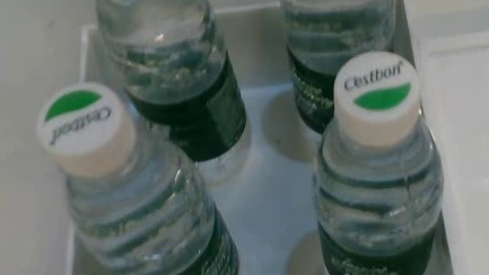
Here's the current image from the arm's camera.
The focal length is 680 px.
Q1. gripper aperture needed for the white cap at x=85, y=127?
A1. About 3.1 centimetres

